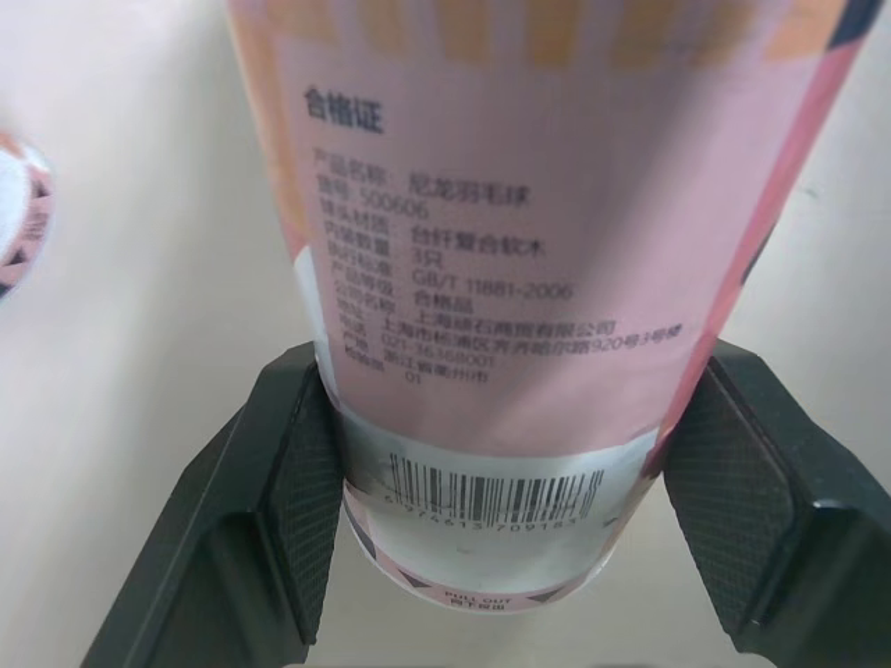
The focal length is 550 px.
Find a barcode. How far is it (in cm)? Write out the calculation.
Pixel: (493, 501)
Opposite edges: (392, 486), (593, 501)
Size in the image = √((593 - 392)² + (501 - 486)²) = 202 px
Real size ≈ 2.5 cm
Distance = focal length × real size / size in the image = 550 × 2.5 / 202 = 6.8 cm
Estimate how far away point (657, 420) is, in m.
0.06
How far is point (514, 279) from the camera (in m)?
0.05
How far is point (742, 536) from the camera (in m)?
0.06
